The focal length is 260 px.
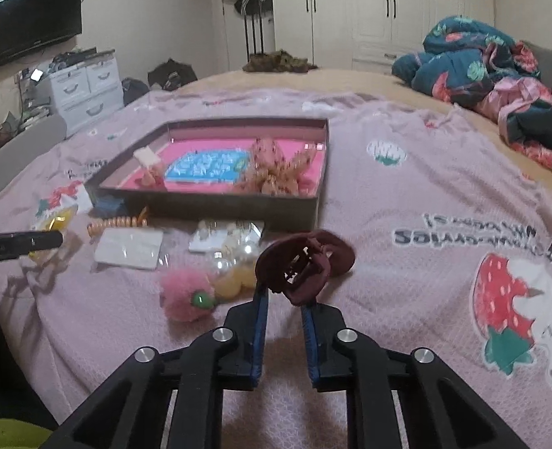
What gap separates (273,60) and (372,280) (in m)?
1.497

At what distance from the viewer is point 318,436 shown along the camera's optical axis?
93 millimetres

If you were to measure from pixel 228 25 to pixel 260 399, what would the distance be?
12.440 feet

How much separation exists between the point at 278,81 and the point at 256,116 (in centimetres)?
73.4

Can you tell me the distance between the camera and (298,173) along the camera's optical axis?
267mm

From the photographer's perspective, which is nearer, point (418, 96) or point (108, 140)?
point (108, 140)

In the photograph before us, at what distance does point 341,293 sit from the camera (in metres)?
0.171

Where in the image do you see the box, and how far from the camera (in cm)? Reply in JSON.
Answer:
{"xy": [212, 202], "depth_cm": 22.9}

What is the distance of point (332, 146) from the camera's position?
0.361 meters

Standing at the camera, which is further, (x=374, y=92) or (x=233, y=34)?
(x=233, y=34)

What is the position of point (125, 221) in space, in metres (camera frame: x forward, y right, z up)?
(0.231, -0.157, 0.003)

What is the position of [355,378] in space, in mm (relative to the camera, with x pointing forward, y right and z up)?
(58, 21, -42)

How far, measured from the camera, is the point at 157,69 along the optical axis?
1.924m

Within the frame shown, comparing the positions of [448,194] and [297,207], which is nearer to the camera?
[297,207]

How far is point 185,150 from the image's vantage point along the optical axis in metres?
0.402

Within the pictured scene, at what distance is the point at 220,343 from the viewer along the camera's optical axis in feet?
0.236

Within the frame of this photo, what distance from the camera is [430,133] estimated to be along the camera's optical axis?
1.281 feet

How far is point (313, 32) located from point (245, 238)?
106.07 inches
